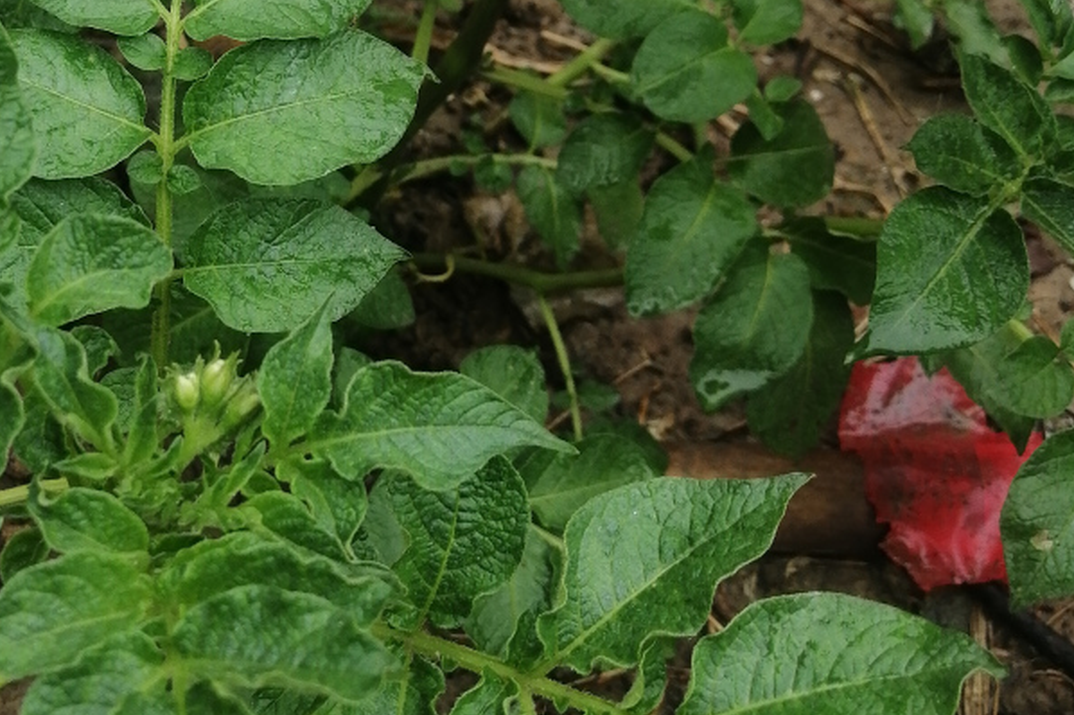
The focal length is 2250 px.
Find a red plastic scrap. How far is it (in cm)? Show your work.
Location: (929, 469)
Edges: (880, 360), (979, 581)
Span in the image = sqrt((979 - 880)^2 + (581 - 360)^2) = 242 px
Real span ≈ 7.2 cm
Distance = focal length * real span / span in the image = 2250 * 7.2 / 242 = 66.9 cm
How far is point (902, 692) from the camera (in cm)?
39.4
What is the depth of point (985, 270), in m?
0.515
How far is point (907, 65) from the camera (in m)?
0.788
